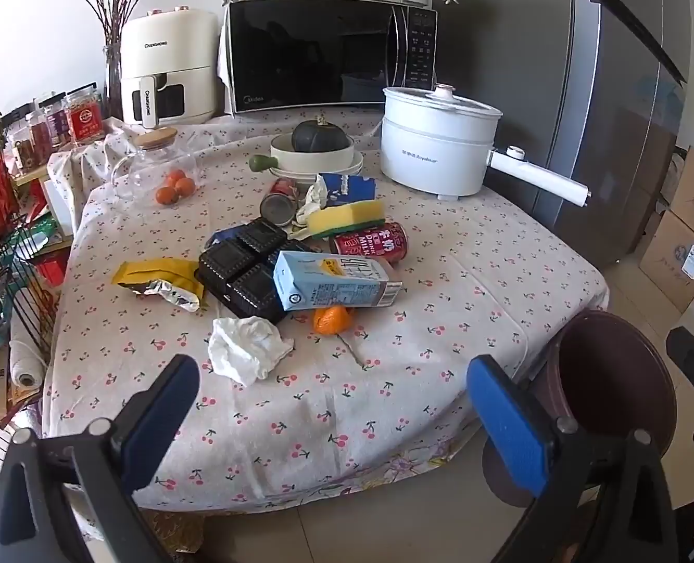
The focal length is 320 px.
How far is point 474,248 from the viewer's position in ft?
1.44

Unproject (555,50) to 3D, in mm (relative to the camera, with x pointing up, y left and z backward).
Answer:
(467, -441, -421)

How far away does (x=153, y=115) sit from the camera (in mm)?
500

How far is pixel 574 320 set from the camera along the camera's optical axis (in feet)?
1.18

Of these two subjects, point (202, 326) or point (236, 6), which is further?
point (236, 6)

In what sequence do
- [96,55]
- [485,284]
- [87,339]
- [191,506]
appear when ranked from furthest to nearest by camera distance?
[96,55] → [485,284] → [87,339] → [191,506]

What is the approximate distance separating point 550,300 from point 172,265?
472 mm

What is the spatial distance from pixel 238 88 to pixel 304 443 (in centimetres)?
60.3

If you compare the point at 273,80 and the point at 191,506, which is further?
the point at 273,80

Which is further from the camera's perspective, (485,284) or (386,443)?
(485,284)

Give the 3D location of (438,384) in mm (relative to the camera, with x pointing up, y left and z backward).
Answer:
(-93, -83, -270)

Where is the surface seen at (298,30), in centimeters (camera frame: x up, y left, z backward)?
(48.5, 8.8, -47.4)

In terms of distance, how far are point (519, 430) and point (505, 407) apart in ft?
0.04

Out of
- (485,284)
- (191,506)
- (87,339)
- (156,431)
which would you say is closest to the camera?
(156,431)

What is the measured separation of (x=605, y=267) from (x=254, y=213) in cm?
120.6

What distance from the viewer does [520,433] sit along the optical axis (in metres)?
0.07

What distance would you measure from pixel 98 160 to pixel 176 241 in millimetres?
381

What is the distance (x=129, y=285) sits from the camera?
0.31 m

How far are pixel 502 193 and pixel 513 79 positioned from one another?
29.5cm

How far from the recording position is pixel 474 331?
31.3cm

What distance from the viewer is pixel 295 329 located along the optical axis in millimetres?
320

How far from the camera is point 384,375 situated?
27.1cm

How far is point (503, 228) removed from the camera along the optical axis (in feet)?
1.62
